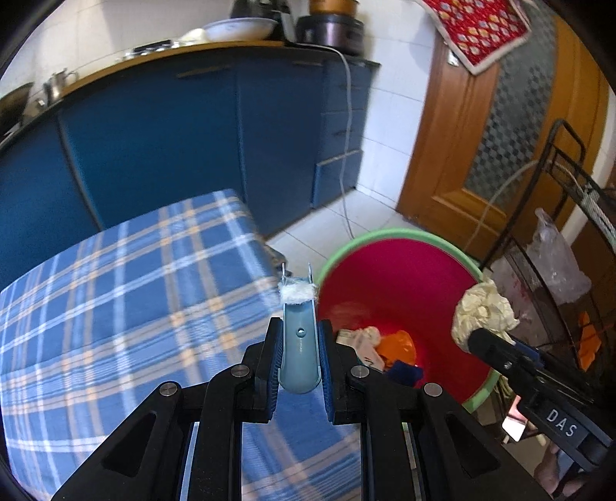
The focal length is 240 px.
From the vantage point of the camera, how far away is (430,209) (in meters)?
1.060

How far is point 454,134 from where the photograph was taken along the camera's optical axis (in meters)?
0.762

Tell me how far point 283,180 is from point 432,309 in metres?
0.739

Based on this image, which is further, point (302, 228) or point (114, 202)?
point (302, 228)

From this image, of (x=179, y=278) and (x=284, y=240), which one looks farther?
(x=284, y=240)

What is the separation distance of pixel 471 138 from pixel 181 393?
116.2 centimetres

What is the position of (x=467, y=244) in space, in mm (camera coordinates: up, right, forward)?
(89, 804, 960)

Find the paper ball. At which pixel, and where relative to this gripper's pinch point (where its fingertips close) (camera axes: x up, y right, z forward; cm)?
[483,308], offset (0.4, 12.3, -0.6)

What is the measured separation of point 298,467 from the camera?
0.381ft

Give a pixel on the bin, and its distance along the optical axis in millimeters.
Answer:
(397, 278), 350 millimeters

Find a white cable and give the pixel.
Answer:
(344, 157)

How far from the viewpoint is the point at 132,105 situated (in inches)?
13.12

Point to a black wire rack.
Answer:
[525,195]

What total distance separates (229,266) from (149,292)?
91 millimetres

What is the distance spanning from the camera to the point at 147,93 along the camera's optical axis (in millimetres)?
342

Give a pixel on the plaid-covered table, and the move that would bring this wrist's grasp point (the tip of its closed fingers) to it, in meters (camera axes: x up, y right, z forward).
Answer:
[116,308], offset (-0.013, -0.194, 0.057)

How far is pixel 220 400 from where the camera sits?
62 mm

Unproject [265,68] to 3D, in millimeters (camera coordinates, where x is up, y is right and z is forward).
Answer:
(572, -110, 520)

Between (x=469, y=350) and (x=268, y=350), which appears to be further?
(x=469, y=350)

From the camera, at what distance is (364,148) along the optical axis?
3.884 feet

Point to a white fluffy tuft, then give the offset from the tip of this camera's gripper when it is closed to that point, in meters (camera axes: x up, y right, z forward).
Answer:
(297, 293), offset (0.019, -0.003, -0.004)

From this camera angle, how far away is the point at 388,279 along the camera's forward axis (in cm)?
35.3

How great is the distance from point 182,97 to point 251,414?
2.079ft
